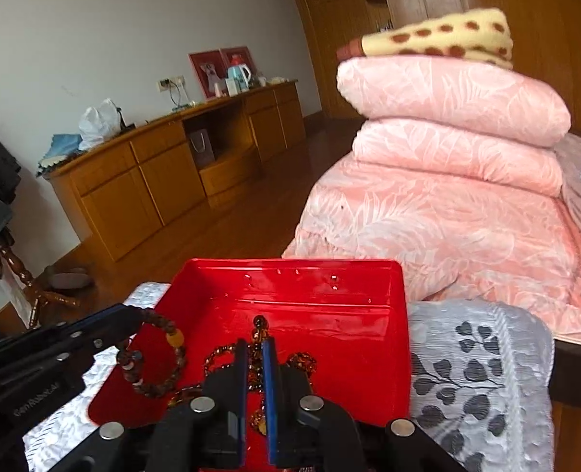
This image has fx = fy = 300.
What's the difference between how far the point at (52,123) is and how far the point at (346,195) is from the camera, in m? The additional distance from the camera to the point at (52,123), beyond the point at (346,195), is 0.57 meters.
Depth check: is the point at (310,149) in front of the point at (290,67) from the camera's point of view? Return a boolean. true
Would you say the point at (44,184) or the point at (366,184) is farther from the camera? From the camera's viewpoint, the farther of the point at (44,184) and the point at (366,184) is the point at (44,184).
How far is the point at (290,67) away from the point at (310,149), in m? As the crow flies, the point at (290,67) to the point at (310,149) is 1.42 meters.
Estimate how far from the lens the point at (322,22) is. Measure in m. The range from the camera to the point at (322,22) is 3.12 meters.
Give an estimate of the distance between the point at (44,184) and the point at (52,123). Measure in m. In the real scene, the point at (44,184) and the point at (52,123) are separated by 0.39 meters, point to point.
